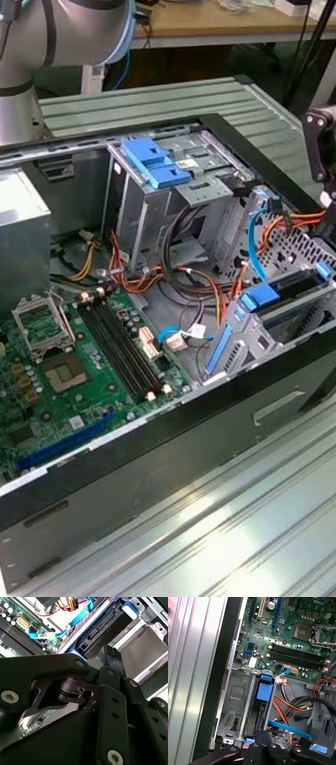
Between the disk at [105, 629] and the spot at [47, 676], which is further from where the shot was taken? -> disk at [105, 629]
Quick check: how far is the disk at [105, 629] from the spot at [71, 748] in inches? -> 6.5
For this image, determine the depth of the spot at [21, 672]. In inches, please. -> 3.4
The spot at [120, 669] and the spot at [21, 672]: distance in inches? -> 2.9
